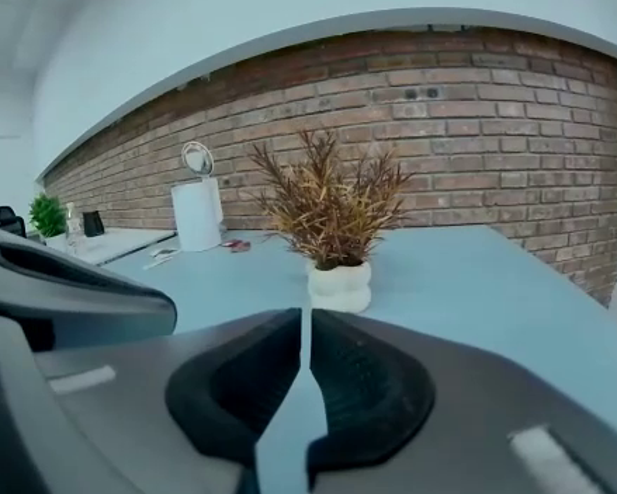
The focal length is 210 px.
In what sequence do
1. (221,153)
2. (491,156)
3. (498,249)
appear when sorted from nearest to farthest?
(498,249), (491,156), (221,153)

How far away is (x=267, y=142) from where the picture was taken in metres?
0.689

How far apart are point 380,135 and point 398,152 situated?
79mm

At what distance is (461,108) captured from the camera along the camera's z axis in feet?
1.583

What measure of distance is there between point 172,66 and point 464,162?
1100mm

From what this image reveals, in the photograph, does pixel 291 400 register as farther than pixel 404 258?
No

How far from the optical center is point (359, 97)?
556 millimetres

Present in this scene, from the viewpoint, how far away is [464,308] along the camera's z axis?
0.273 m

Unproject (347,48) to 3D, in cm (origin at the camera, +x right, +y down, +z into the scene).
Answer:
(13.2, -63.6, 49.9)

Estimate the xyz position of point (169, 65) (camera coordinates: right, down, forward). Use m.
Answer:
(-0.545, -0.672, 0.538)

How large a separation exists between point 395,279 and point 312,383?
9.61 inches

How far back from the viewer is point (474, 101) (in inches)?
18.14

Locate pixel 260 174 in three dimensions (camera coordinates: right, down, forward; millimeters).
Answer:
(-178, -263, 738)

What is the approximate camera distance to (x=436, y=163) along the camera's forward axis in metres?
0.568

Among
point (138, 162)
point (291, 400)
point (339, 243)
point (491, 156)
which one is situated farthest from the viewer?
point (138, 162)

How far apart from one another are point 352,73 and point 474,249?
2.055 ft

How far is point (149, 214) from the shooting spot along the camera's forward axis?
987 millimetres

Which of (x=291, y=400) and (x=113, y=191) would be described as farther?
(x=113, y=191)

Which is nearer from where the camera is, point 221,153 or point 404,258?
point 404,258

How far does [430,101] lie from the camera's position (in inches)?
19.78

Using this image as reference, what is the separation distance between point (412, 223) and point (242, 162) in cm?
65.1

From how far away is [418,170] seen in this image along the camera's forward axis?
59.2 centimetres

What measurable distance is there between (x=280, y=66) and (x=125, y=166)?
1054 mm
